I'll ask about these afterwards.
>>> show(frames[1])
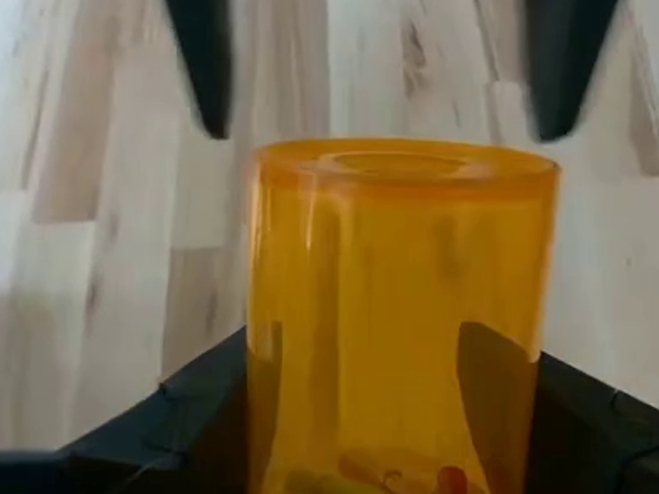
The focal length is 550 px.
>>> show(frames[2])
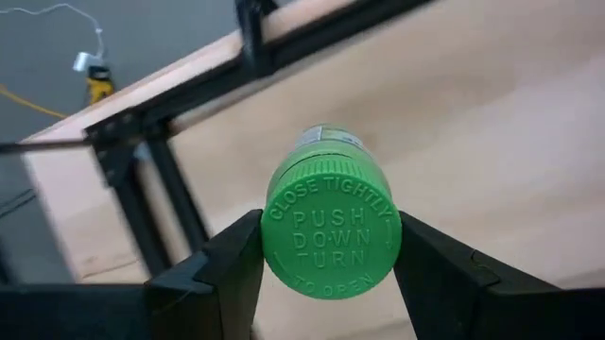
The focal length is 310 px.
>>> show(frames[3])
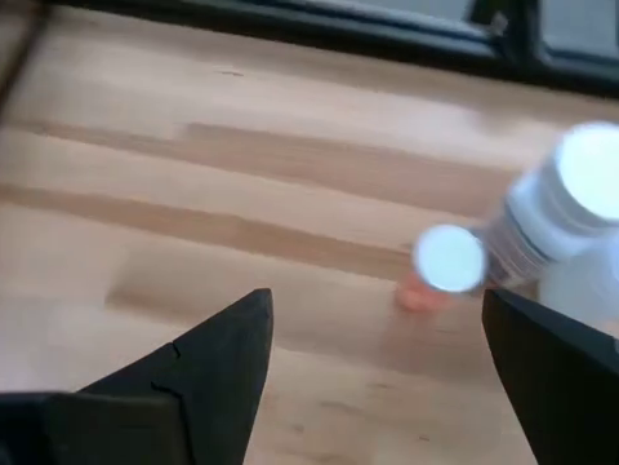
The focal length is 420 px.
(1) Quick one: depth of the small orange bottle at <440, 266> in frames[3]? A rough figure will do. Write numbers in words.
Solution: Fifteen centimetres.
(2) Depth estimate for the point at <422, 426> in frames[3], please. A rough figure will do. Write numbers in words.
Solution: Nineteen centimetres.
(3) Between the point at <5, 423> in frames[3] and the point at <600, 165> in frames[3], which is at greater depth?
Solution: The point at <600, 165> in frames[3].
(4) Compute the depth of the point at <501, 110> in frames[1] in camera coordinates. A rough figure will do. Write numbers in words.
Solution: Thirty-one centimetres.
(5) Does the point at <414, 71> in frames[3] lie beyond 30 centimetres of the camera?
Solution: No.
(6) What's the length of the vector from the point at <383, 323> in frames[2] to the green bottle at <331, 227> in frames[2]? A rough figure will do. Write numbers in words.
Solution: Eighteen centimetres.
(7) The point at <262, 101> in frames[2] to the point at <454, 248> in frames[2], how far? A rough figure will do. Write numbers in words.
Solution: Eighteen centimetres.
